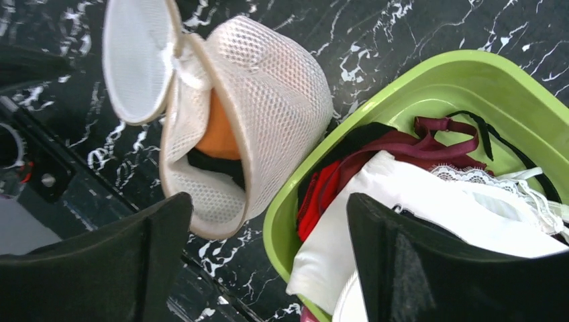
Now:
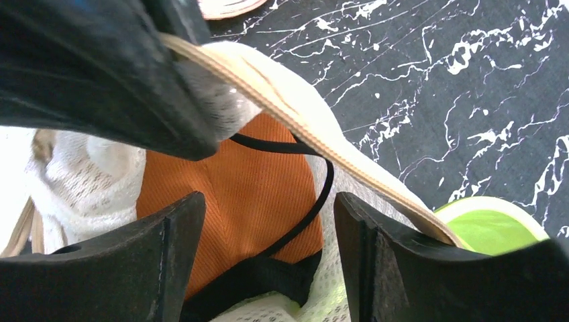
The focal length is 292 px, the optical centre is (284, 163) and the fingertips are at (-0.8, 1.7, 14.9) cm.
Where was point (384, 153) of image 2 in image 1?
[398, 33]
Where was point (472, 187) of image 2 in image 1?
[501, 40]
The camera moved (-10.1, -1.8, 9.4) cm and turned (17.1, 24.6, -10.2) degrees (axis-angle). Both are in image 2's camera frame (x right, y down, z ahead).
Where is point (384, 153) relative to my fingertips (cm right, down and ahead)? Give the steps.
Match in image 1: (398, 33)
Lens distortion: small
With the camera's turn undone = (398, 33) rotated by (-17.1, -24.6, 10.2) degrees = (275, 142)
Disparity in x = 275 - 384 = -109 px
Pixels from centre = 275 - 284 = -9 px
Depth = (focal length * move right - pixels from centre * move ahead) / disparity = (292 * (-10.1) - (-9) * 9.4) / (-109) = (-2949.2 - (-84.6)) / (-109) = -2864.6 / (-109) = 26.3 cm
Right of the camera = (x - centre x) * depth / focal length = (384 - 284) * 26.3 / 292 = 9.0 cm
Down from the camera = (y - centre y) * depth / focal length = (153 - 163) * 26.3 / 292 = -0.9 cm
From the fingertips = (right, down, depth) - fingertips = (9.0, -0.9, 26.3) - (-0.8, 1.7, 14.9) = (9.8, -2.6, 11.4) cm
If I closed now, would that point be between the fingertips? no
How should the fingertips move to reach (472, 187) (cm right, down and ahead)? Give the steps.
Match in image 1: (501, 40)
Lens distortion: small
With the camera's turn undone = (501, 40) rotated by (-17.1, -24.6, 10.2) degrees = (347, 168)
Disparity in x = 347 - 472 = -125 px
Pixels from centre = 347 - 284 = 63 px
Depth = (focal length * move right - pixels from centre * move ahead) / disparity = (292 * (-10.1) - 63 * 9.4) / (-125) = (-2949.2 - 592.2) / (-125) = -3541.4 / (-125) = 28.3 cm
Right of the camera ≈ 18.4 cm
Down from the camera ≈ 2.3 cm
From the fingertips = (right, down, depth) - fingertips = (18.4, 2.3, 28.3) - (-0.8, 1.7, 14.9) = (19.2, 0.6, 13.4) cm
If I closed now, would that point be between the fingertips? no
